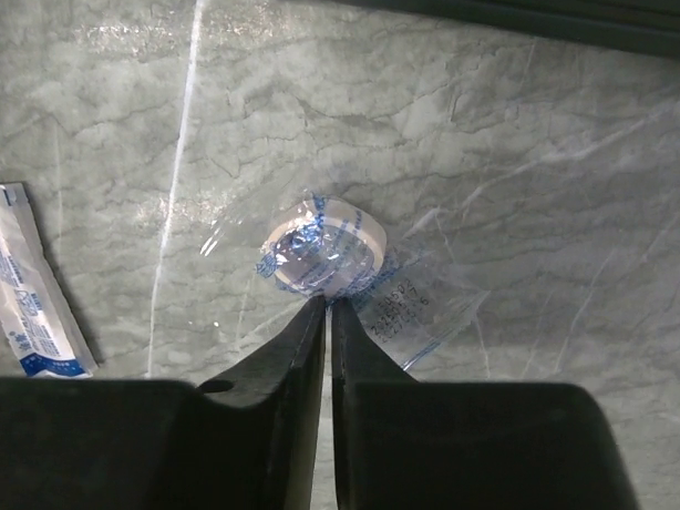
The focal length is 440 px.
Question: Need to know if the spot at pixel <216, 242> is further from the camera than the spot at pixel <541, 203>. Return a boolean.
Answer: true

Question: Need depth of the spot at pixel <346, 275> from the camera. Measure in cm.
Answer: 14.3 cm

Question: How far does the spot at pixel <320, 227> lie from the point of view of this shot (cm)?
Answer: 13.5 cm

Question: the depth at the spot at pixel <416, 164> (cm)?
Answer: 13.1 cm

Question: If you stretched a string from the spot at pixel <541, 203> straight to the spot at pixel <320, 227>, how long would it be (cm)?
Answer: 6.7 cm

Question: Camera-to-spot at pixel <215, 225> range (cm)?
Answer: 14.9 cm

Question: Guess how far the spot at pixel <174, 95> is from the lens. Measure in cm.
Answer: 13.3 cm

